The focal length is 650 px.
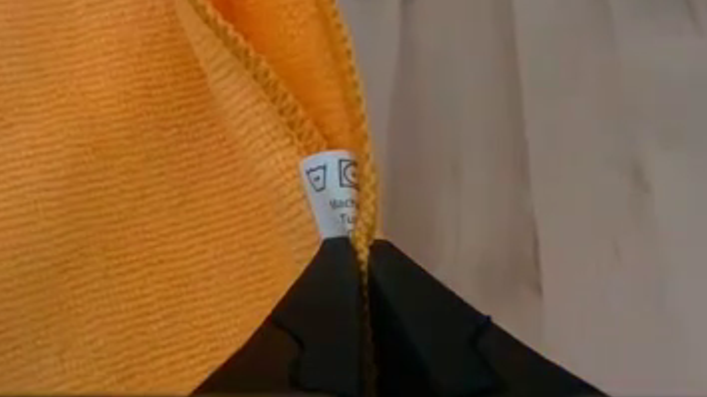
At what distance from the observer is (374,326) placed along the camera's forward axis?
8.8 cm

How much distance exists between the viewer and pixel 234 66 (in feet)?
0.393

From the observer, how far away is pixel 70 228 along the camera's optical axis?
14.3 cm

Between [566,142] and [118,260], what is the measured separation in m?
0.163

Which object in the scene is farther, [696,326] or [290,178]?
[696,326]

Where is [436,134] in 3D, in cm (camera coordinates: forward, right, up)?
(21.9, 2.7, 2.2)

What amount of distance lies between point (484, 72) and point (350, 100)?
0.134 meters

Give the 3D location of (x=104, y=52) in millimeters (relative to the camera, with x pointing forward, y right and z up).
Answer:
(151, -60, 35)

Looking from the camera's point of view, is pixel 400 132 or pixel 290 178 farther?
pixel 400 132

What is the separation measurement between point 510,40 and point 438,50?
1.35 inches

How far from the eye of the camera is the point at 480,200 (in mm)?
212

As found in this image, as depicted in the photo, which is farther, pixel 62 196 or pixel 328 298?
pixel 62 196

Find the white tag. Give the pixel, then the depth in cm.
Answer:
(330, 192), 10.9 cm

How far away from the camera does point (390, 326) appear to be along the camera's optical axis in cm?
8.1

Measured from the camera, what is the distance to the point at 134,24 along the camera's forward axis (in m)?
0.152

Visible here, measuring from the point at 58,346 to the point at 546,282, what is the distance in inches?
5.54

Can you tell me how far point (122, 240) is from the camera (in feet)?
0.480

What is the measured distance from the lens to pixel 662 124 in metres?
0.258
